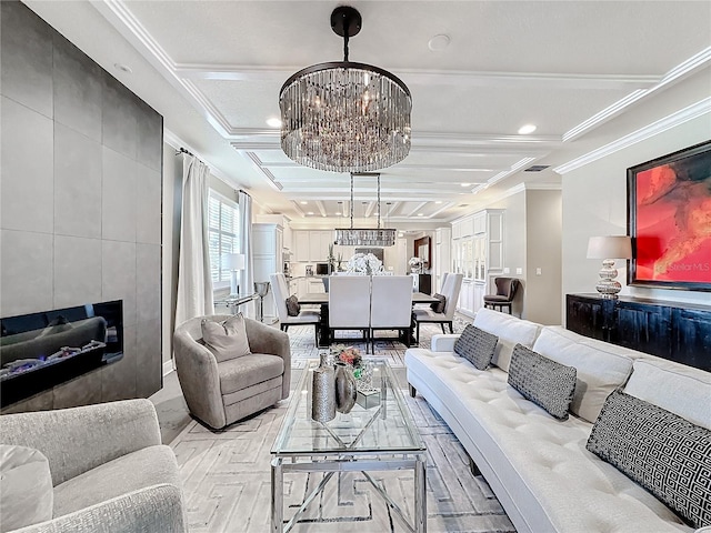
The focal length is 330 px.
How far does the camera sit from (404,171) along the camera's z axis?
518 centimetres

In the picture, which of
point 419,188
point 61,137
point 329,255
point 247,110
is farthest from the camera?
point 329,255

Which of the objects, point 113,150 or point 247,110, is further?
point 247,110

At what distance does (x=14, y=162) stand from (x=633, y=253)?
538 cm

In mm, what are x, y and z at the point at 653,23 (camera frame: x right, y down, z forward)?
(1794, -1460, 2000)

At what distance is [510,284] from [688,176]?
339 cm

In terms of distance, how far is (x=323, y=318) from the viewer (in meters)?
5.27

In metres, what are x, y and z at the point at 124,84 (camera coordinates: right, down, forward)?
(-1.93, -1.52, 2.78)

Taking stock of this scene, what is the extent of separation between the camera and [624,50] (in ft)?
7.45

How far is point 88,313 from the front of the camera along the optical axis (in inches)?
95.6

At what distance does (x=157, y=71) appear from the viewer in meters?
2.56

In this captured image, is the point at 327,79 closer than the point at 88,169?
Yes

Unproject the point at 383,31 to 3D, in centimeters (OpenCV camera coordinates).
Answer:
(18, -147, 208)

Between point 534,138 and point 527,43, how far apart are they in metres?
1.98

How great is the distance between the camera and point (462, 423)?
196cm

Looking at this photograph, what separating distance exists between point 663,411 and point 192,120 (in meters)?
4.18

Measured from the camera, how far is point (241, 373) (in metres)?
2.59

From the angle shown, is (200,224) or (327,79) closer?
(327,79)

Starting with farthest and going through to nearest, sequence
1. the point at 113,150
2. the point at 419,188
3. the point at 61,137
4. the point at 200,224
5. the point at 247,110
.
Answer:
the point at 419,188
the point at 200,224
the point at 247,110
the point at 113,150
the point at 61,137

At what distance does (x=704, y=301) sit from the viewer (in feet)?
10.0

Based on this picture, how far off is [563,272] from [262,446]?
481 centimetres

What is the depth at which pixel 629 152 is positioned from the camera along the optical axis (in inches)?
153

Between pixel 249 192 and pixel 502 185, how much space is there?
16.2ft
